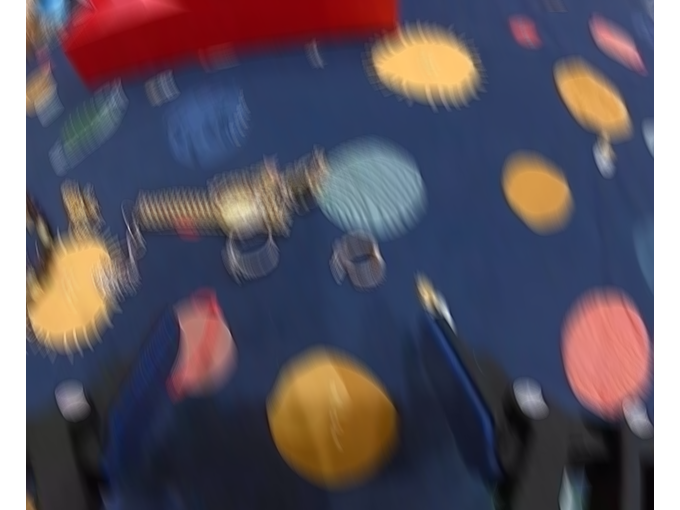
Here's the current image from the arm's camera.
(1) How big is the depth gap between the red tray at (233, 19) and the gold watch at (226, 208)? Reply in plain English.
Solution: About 34 mm.
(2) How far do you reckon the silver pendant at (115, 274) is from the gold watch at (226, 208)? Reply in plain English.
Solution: I get 65 mm.
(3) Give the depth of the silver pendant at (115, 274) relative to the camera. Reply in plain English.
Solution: Its depth is about 174 mm.
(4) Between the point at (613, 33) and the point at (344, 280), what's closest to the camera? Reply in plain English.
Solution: Looks like the point at (344, 280).
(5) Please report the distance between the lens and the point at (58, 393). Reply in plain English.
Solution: Roughly 148 mm from the viewpoint.
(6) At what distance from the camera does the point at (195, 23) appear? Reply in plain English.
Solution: Maybe 215 mm.
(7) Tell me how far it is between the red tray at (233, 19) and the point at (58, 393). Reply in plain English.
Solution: That's roughly 235 mm.
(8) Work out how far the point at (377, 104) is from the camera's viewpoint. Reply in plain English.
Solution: About 206 mm from the camera.
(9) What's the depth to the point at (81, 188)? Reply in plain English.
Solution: Estimated at 203 mm.
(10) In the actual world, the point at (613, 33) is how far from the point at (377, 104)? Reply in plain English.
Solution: Looks like 221 mm.
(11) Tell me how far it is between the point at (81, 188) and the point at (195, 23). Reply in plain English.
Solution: Around 126 mm, point to point.
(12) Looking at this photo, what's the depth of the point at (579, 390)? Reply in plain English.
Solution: Somewhere near 132 mm.
